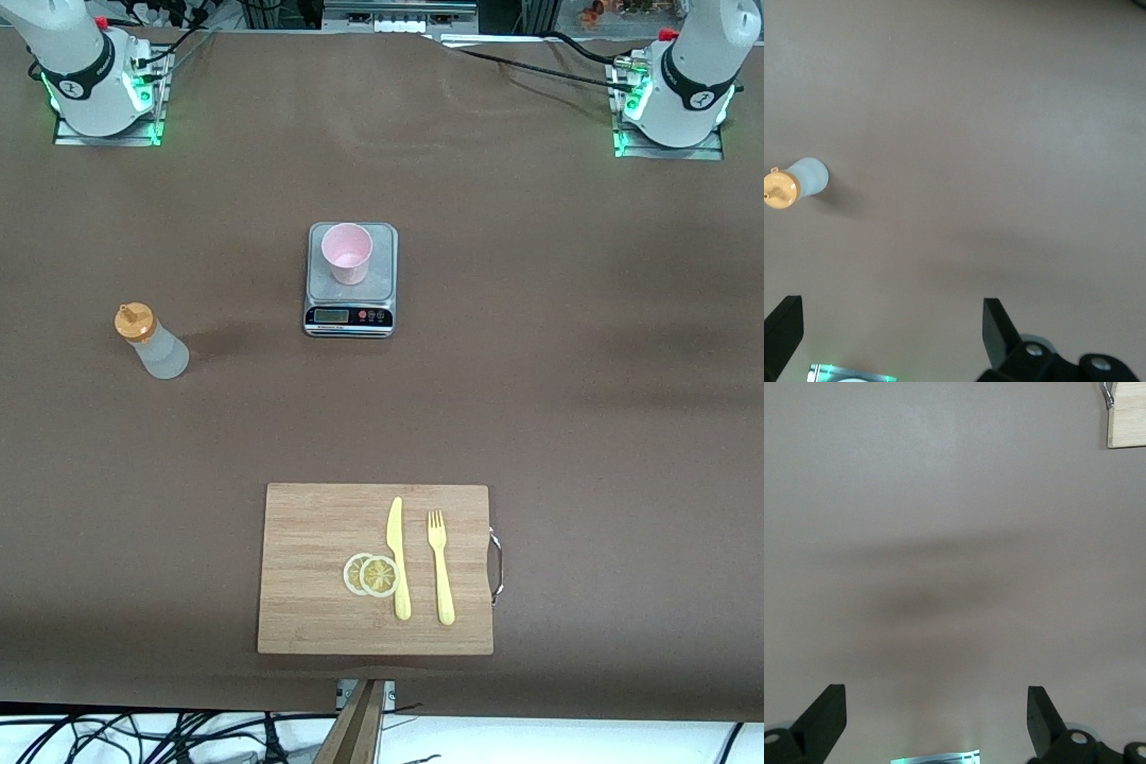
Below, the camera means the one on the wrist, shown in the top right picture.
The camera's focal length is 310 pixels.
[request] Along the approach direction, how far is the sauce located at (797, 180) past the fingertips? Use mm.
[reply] 302 millimetres
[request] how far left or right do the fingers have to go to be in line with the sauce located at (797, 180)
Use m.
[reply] left by 0.163 metres
